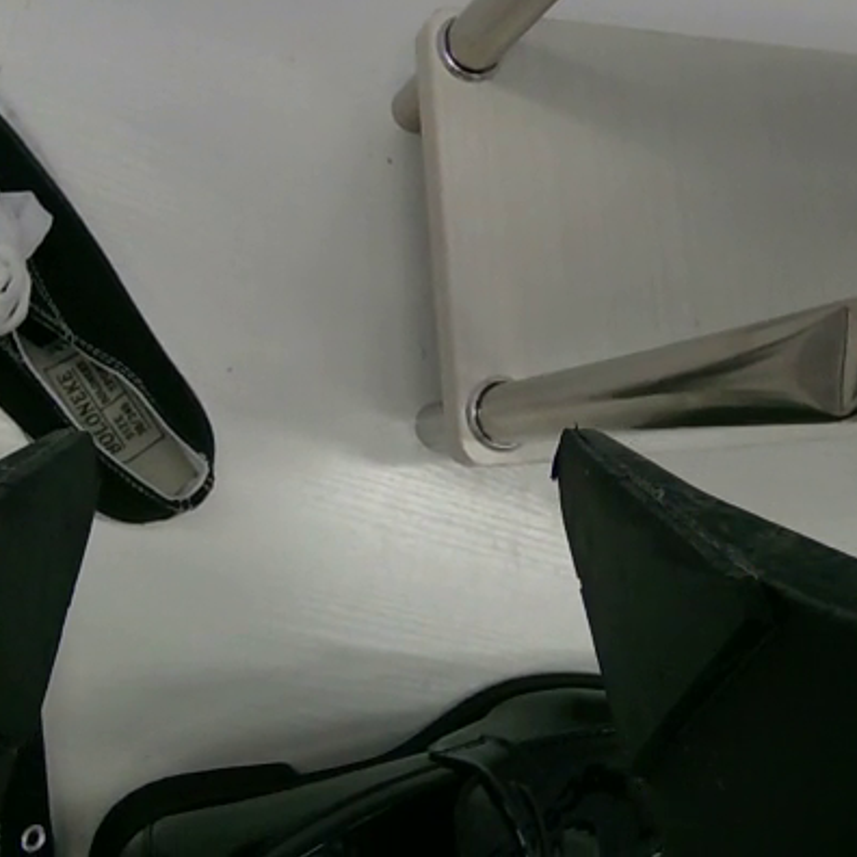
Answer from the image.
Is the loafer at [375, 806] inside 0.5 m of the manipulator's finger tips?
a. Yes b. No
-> a
